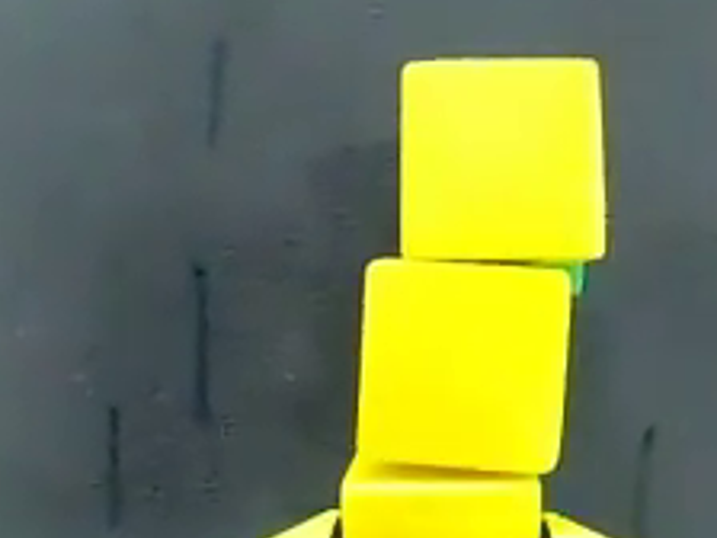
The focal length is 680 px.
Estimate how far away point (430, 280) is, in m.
0.097
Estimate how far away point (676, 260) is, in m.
0.182
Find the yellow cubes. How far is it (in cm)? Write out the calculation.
Pixel: (500, 158)
Edges: (401, 163), (603, 163)
Size in the image = 603 − 401 = 202 px
Real size ≈ 3.0 cm
Depth = focal length × real size ÷ size in the image = 680 × 3.0 ÷ 202 = 10.1 cm
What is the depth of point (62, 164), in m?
0.199
